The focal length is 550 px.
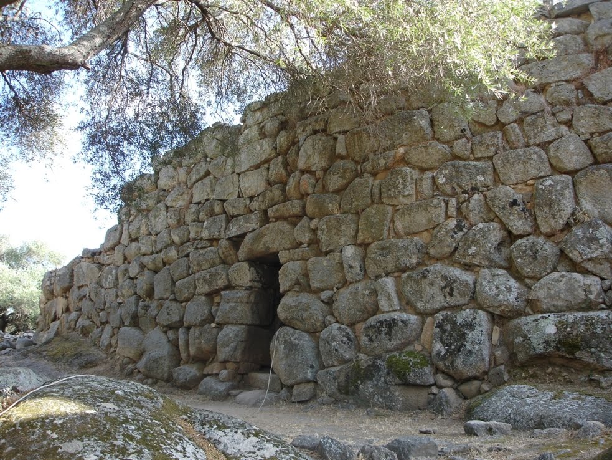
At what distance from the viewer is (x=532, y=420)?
3744mm

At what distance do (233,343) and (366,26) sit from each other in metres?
3.79

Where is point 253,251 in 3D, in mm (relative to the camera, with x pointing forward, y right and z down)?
(6637, -630, 259)

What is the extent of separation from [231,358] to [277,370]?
86 cm

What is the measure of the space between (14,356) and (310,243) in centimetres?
617

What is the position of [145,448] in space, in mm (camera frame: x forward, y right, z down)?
(2150, -624, 851)

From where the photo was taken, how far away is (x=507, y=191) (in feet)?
16.0

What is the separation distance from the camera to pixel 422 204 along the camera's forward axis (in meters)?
5.21

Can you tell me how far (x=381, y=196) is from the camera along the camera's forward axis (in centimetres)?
548

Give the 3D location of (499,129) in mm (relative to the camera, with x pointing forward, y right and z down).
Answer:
(5141, 1800, -932)

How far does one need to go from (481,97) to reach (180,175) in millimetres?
4559

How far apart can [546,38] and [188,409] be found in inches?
173

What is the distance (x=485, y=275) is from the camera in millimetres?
4746

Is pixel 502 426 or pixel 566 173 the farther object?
pixel 566 173

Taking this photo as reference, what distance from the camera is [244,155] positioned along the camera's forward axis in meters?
7.10

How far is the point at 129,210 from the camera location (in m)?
8.95

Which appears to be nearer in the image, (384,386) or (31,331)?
(384,386)

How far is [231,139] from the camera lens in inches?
288

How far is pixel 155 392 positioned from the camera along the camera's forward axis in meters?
2.77

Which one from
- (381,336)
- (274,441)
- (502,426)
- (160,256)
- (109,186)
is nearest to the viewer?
(274,441)

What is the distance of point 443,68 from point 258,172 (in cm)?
264

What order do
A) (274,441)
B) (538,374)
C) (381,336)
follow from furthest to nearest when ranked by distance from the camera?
(381,336) > (538,374) > (274,441)

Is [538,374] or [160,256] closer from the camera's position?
[538,374]
